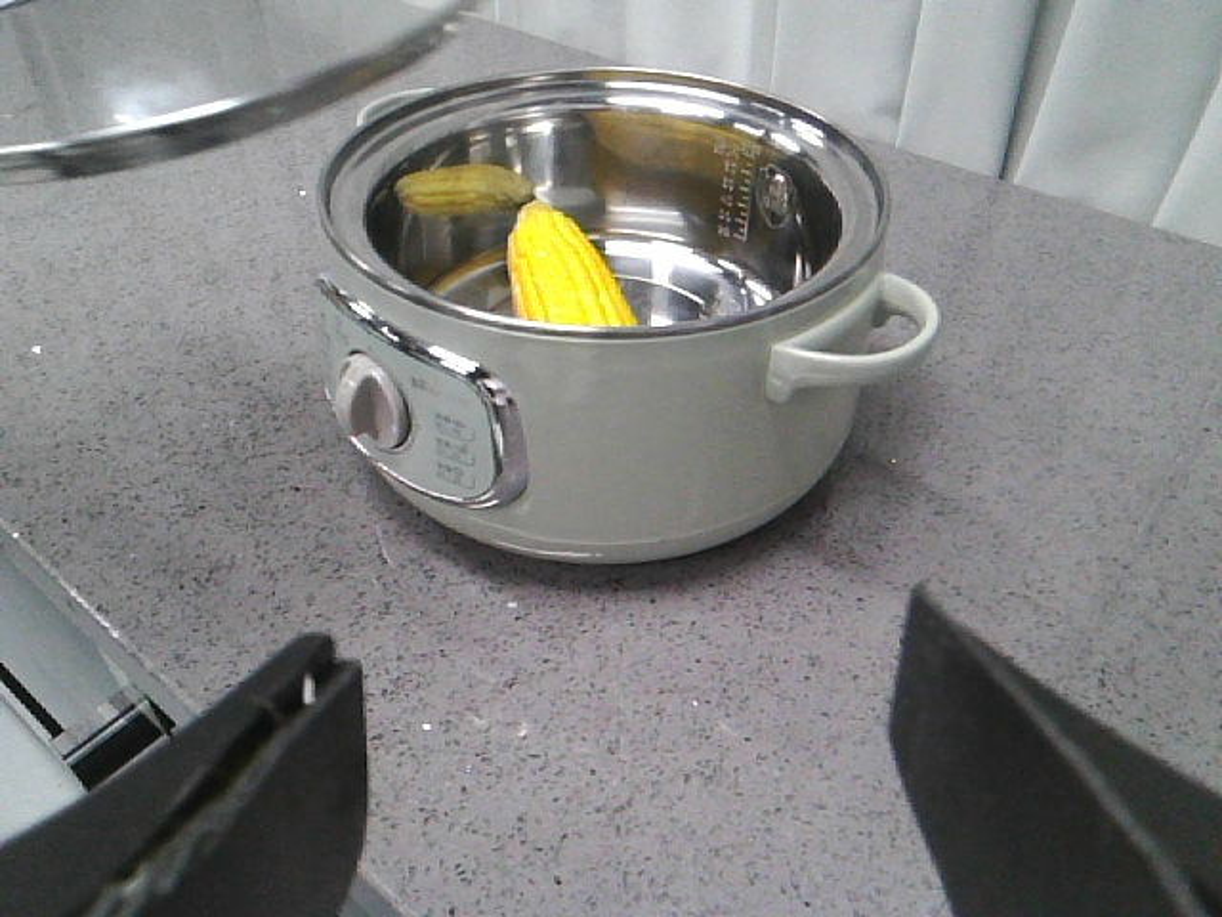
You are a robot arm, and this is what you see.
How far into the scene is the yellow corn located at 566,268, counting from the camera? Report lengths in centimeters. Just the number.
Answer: 42.4
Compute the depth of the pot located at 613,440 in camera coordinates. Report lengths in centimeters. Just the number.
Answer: 34.0
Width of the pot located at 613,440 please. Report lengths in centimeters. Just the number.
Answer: 23.0
